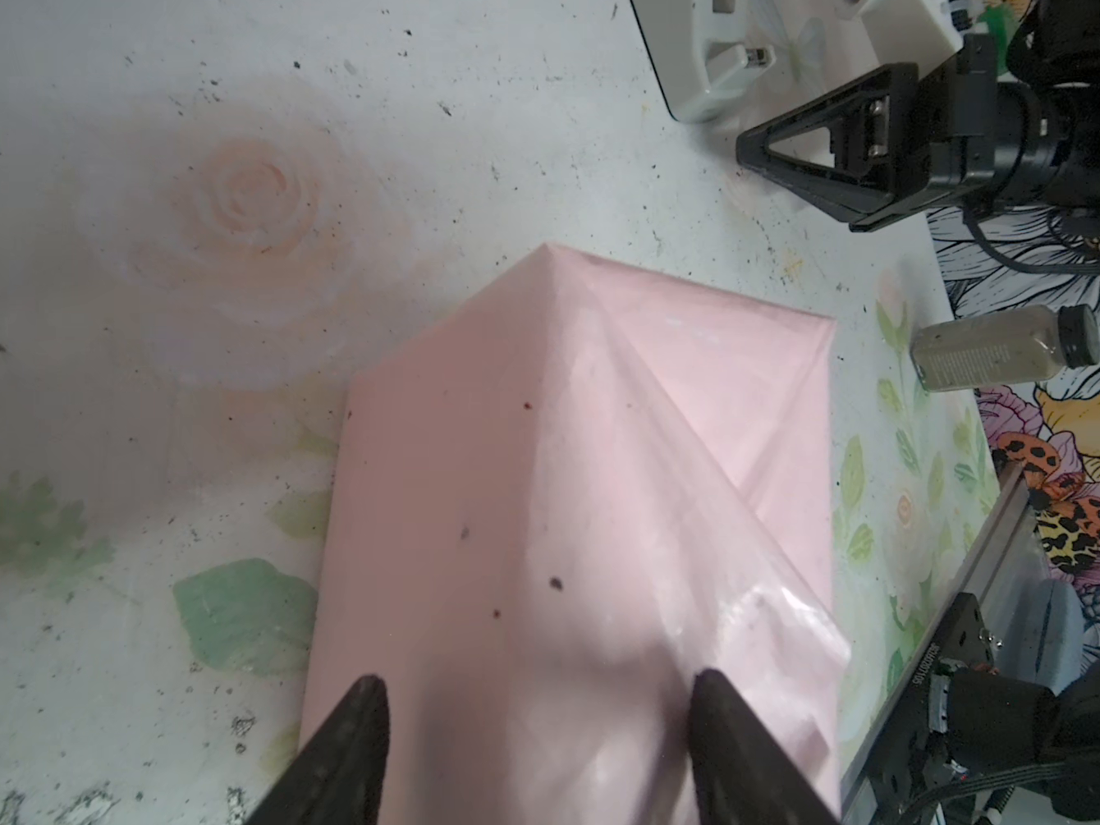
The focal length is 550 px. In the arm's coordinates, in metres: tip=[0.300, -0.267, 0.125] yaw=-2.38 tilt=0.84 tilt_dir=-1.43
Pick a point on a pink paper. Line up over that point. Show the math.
Pink paper: pixel (579, 536)
Going straight down, the gripper lands at: (536, 712)
Error right in the image ≈ -0.004 m
Error up in the image ≈ 0.028 m
Image right, in the arm's axes = (cos(yaw), sin(yaw)) = (cos(-2.38), sin(-2.38)) = (-0.724, -0.690)
Image up, in the arm's axes = (-sin(yaw), cos(yaw)) = (0.690, -0.724)
Move = error right · image right + error up · image up = -0.004 · (-0.724, -0.690) + 0.028 · (0.690, -0.724) = (0.022, -0.018) m
Target = tip + move = (0.300, -0.267) + (0.022, -0.018) = (0.322, -0.285) m
Distance to move = √(0.022² + (-0.018)²) = 0.028 m
Already lined up (within 0.02 m)? 0.028 ≥ 0.02, so no
